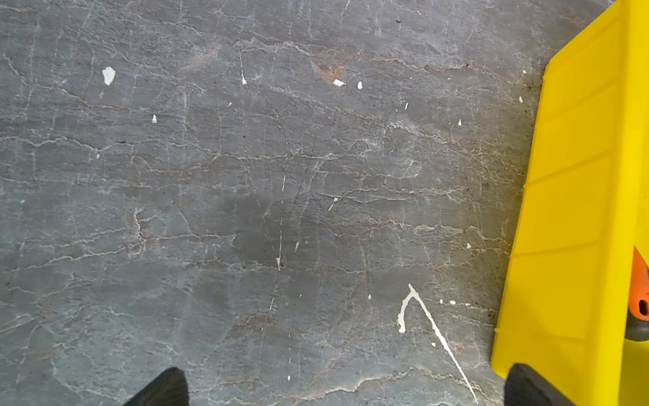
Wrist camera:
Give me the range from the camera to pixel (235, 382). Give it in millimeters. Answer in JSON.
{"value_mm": 160}
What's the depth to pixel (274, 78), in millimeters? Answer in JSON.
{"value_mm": 206}
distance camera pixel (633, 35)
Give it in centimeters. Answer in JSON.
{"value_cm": 15.9}
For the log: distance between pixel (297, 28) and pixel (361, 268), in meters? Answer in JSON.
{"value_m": 0.150}
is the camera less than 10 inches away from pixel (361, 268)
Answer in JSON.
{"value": true}
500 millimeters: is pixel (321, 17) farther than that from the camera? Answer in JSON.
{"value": false}
